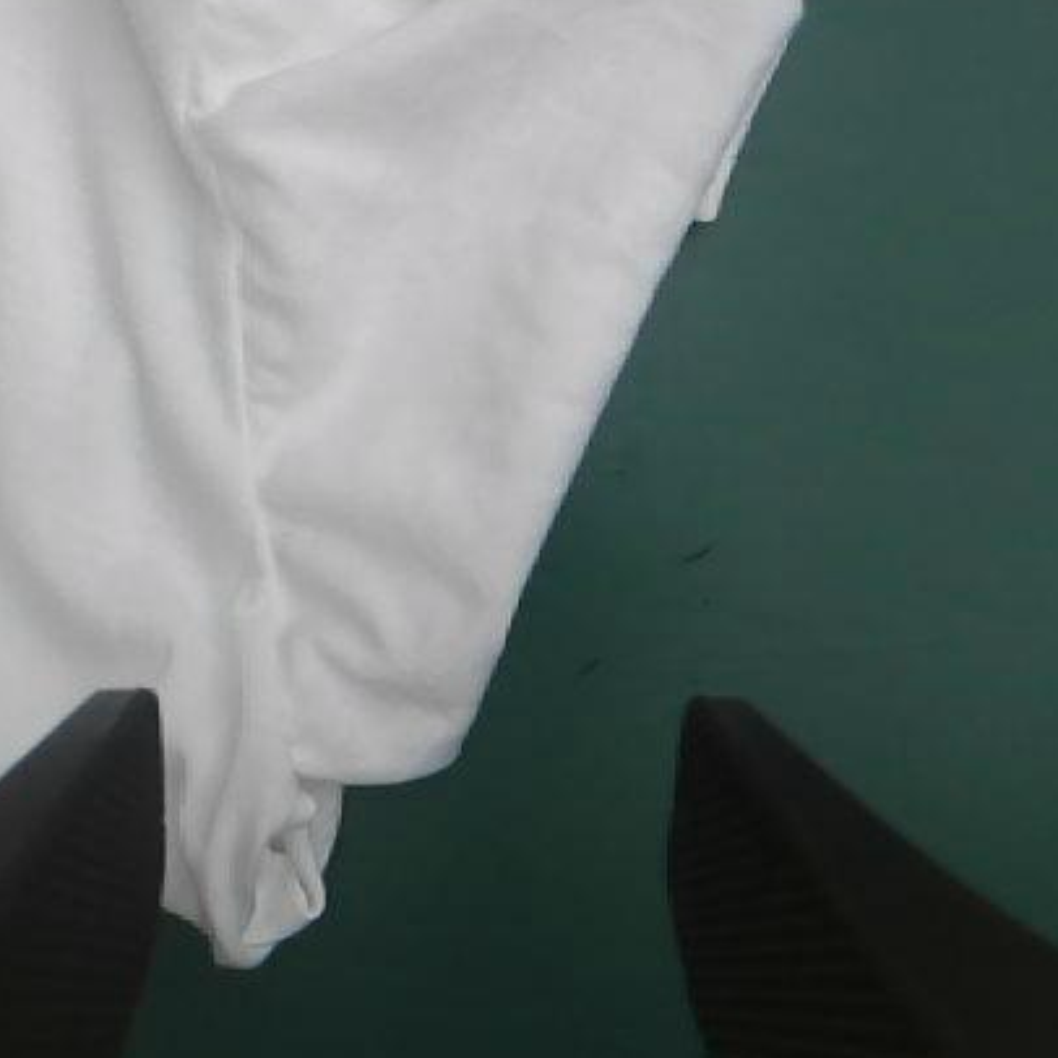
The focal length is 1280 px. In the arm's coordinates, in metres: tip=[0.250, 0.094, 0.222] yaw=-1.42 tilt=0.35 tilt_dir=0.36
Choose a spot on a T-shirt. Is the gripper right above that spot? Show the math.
T-shirt: pixel (113, 285)
Where the gripper would land: (455, 611)
Gap right in the image: about -0.070 m
Gap up in the image: about 0.061 m
Image right, in the arm's axes = (cos(yaw), sin(yaw)) = (cos(-1.42), sin(-1.42)) = (0.150, -0.989)
Image up, in the arm's axes = (-sin(yaw), cos(yaw)) = (0.989, 0.150)
Move = gap right * image right + gap up * image up = -0.070 * (0.150, -0.989) + 0.061 * (0.989, 0.150) = (0.050, 0.078) m
New position = tip + move = (0.250, 0.094) + (0.050, 0.078) = (0.300, 0.172) m
Distance to move = sqrt(0.050^2 + 0.078^2) = 0.093 m
Lined up (within 0.02 m)? 0.093 >= 0.02, so no
